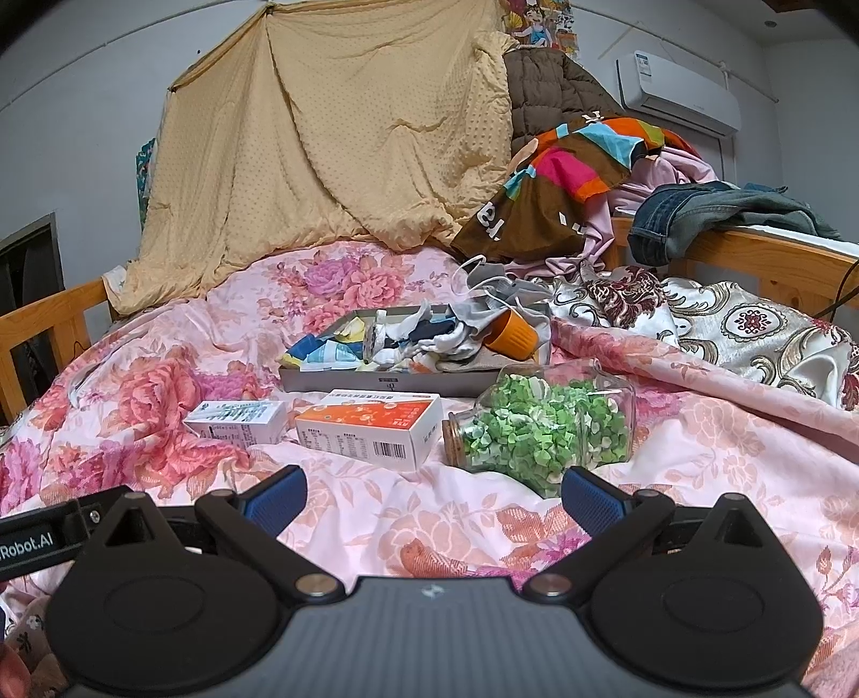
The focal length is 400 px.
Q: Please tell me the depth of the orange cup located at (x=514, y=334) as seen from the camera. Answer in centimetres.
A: About 39.8 cm.
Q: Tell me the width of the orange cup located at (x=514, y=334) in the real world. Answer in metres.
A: About 0.055 m.
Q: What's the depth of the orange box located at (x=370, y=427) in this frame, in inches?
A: About 13.1 in.
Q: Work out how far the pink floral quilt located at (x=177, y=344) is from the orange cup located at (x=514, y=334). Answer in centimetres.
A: About 45.5 cm.
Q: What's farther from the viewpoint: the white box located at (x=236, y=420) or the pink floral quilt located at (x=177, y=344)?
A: The pink floral quilt.
